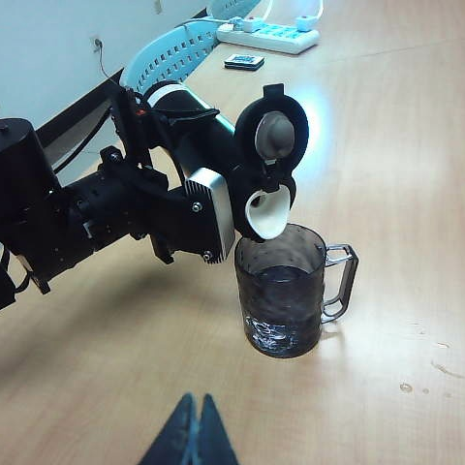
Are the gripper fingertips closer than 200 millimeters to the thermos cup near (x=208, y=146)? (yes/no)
no
